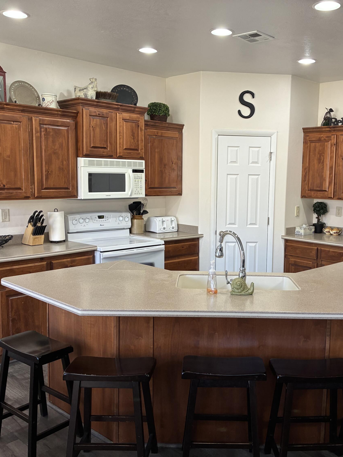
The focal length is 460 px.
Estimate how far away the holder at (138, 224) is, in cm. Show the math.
Edge pixels: (138, 215), (137, 233)
Physical size ~ 21.7 cm
Size in pixels = sqrt((138 - 137)**2 + (233 - 215)**2) = 18 px
Distance from the camera = focal length * physical size / size in pixels = 460 * 21.7 / 18 = 554.6 cm
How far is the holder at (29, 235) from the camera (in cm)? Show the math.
Edge pixels: (23, 236), (44, 236)
Physical size ~ 20.1 cm
Size in pixels = 44 - 23 = 21 px
Distance from the camera = focal length * physical size / size in pixels = 460 * 20.1 / 21 = 440.3 cm
